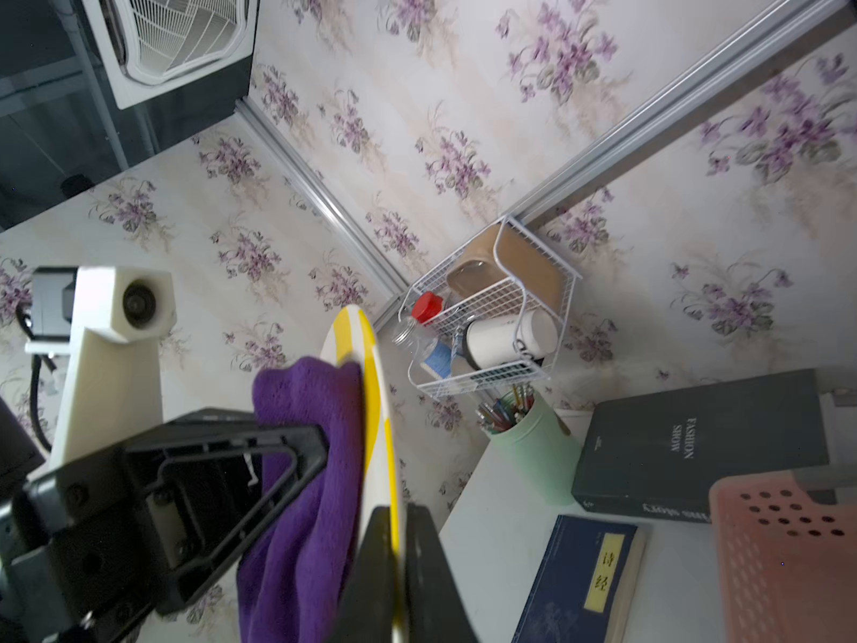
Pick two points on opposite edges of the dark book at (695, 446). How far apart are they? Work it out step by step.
Real span ≈ 17.1 cm
Edges: (686, 388), (707, 521)
Span in the image = sqrt((707 - 686)^2 + (521 - 388)^2) = 135 px
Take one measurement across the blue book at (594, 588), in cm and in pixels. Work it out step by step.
Real span ≈ 12.8 cm
Edges: (536, 574), (632, 597)
Span in the image = sqrt((632 - 536)^2 + (597 - 574)^2) = 99 px
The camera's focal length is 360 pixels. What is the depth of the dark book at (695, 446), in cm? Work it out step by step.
Distance from the camera = focal length * real span / span in the image = 360 * 17.1 / 135 = 45.6 cm
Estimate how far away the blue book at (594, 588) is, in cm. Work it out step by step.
Distance from the camera = focal length * real span / span in the image = 360 * 12.8 / 99 = 46.5 cm
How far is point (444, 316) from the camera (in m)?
0.669
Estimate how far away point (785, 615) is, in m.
0.322
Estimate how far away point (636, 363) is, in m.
0.615
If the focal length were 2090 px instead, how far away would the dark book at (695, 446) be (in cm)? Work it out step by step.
Distance from the camera = focal length * real span / span in the image = 2090 * 17.1 / 135 = 264.7 cm
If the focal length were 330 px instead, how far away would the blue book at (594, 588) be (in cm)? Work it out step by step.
Distance from the camera = focal length * real span / span in the image = 330 * 12.8 / 99 = 42.7 cm
